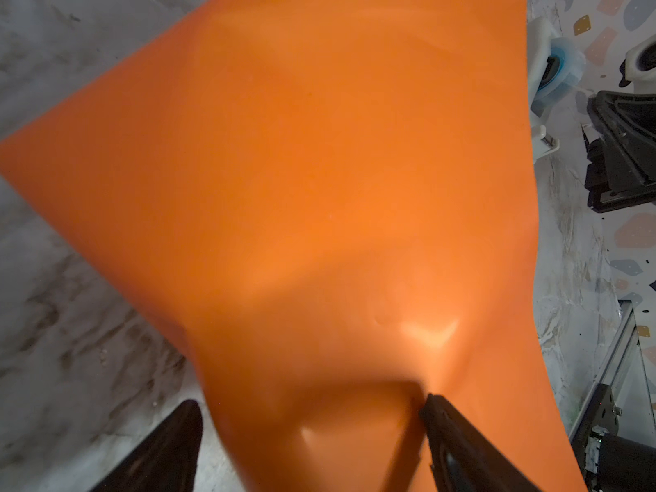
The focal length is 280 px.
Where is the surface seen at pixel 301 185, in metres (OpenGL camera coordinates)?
(-0.007, 0.015, -0.073)

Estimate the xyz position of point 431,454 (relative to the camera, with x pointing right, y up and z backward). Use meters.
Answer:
(0.032, -0.062, -0.086)

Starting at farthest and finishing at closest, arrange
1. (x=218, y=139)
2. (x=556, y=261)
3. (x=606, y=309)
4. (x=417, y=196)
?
(x=606, y=309)
(x=556, y=261)
(x=417, y=196)
(x=218, y=139)

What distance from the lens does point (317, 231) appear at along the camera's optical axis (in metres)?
0.073

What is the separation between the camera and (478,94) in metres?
0.106

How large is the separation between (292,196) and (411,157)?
4.3cm

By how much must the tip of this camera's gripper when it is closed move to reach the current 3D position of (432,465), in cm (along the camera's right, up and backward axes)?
(3.8, -1.1, 0.7)

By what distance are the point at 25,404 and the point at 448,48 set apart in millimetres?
190

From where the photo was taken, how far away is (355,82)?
0.273ft

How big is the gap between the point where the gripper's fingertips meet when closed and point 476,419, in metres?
0.066

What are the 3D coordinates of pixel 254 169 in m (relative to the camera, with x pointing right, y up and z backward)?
(-0.019, 0.018, -0.070)

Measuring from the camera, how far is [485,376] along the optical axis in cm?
11.2

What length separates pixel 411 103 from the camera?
0.092m

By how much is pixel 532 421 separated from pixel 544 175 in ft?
1.034

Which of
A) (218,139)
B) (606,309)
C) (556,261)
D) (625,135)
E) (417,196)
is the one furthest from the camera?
(606,309)

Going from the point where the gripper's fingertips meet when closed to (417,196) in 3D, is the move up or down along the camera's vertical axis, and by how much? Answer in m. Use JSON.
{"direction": "up", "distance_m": 0.068}

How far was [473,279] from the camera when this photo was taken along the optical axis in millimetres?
99

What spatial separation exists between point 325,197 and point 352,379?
0.051 m

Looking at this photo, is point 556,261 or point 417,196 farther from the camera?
point 556,261

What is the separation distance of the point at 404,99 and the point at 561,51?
0.886 feet

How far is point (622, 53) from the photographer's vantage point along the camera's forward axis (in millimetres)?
449

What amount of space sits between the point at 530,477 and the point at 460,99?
0.544 ft

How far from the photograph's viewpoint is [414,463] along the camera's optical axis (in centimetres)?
8.8

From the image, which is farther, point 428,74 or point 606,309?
point 606,309

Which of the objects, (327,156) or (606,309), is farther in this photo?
(606,309)

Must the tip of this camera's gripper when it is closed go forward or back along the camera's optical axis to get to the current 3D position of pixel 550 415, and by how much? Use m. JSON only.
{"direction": "forward", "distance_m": 0.058}

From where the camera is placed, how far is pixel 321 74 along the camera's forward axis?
0.079 meters
